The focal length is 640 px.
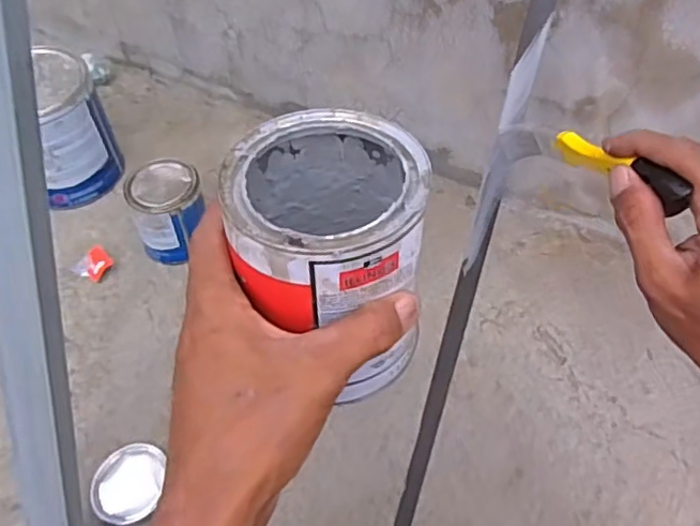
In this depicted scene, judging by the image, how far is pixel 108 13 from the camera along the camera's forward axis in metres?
1.19

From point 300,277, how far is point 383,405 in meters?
0.65

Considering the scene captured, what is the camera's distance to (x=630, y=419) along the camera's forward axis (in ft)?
2.92

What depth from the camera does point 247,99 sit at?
3.919ft

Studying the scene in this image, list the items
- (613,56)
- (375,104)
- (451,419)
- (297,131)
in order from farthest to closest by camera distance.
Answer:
(375,104) > (451,419) > (613,56) > (297,131)

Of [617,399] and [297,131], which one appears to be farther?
[617,399]

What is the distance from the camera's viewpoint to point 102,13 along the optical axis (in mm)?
1189

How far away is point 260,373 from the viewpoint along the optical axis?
291mm

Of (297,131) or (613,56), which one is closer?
(297,131)

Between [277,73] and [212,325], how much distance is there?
2.861 ft

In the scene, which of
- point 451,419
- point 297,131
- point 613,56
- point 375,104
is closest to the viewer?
point 297,131

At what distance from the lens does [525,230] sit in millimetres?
1074

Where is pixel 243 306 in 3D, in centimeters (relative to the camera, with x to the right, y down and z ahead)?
(-4.8, 1.8, 31.0)

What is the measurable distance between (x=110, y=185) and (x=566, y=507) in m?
0.84

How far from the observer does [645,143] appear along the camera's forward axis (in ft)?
1.04

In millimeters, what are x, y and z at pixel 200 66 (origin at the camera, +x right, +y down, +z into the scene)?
(-274, -368, 1177)

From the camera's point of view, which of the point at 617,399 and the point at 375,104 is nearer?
the point at 617,399

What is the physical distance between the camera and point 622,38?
29.99 inches

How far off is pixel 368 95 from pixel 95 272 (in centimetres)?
50.3

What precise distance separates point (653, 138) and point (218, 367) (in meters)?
0.24

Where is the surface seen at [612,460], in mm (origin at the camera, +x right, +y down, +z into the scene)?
(349, 253, 869)

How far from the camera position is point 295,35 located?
101.4 centimetres

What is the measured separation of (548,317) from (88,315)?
68.4 cm
